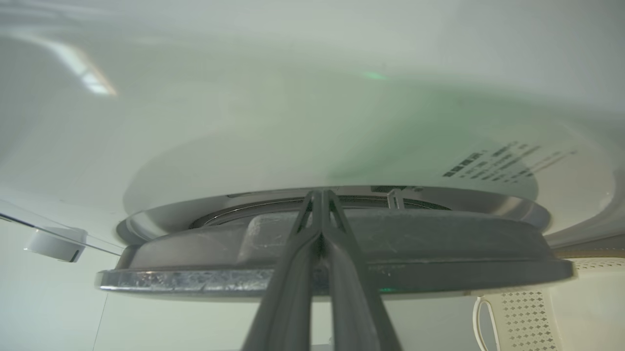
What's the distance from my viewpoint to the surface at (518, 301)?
roughly 42.1 cm
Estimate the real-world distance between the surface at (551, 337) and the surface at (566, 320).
roughly 4.3 cm
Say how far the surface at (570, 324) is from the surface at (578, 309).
roughly 3.1 cm
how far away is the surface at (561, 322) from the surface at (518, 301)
roughly 6.8 cm
